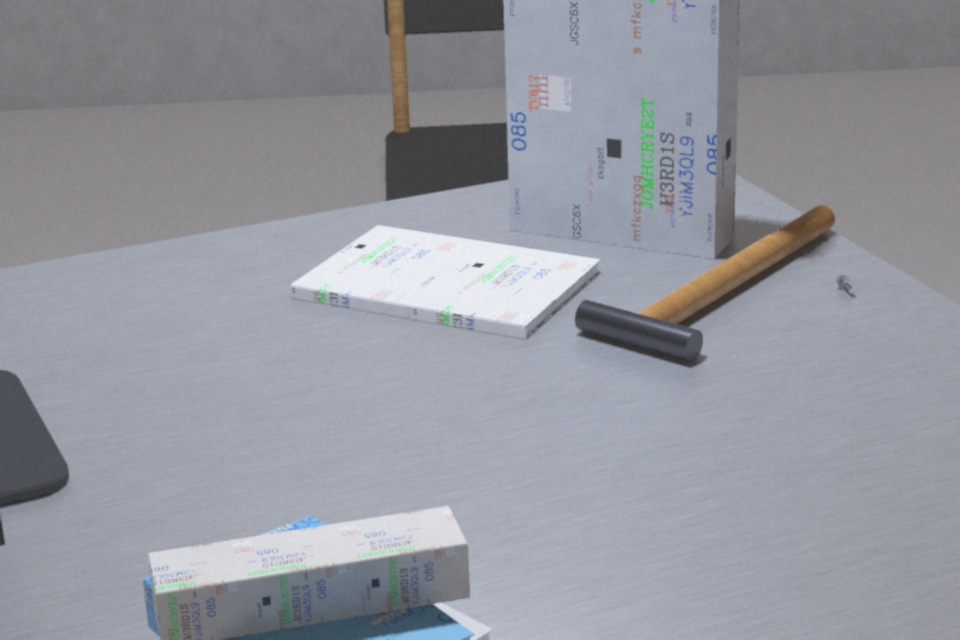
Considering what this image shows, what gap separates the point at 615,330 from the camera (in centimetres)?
155.5

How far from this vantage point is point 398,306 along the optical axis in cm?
162.7

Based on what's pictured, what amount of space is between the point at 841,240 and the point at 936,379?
0.990 feet

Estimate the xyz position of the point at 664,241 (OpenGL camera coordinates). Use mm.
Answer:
(171, 73, -1742)

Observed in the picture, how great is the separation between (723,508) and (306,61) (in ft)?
12.658

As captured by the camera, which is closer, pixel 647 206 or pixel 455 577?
pixel 455 577

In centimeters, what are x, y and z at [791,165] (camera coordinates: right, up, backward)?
(73.5, 36.5, -443.3)

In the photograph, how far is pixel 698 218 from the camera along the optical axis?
171.8 cm

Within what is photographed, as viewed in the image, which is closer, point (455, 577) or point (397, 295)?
point (455, 577)

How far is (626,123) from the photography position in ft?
5.620

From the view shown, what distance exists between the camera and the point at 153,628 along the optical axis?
1149 millimetres

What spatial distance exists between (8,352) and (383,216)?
425 mm

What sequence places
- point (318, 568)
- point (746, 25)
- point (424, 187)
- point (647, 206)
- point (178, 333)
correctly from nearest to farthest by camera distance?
point (318, 568)
point (178, 333)
point (647, 206)
point (424, 187)
point (746, 25)

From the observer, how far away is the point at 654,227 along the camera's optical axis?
1741 mm

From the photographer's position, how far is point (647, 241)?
1750 mm

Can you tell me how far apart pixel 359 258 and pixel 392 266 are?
0.038m

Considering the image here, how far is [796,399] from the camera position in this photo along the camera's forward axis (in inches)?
57.48
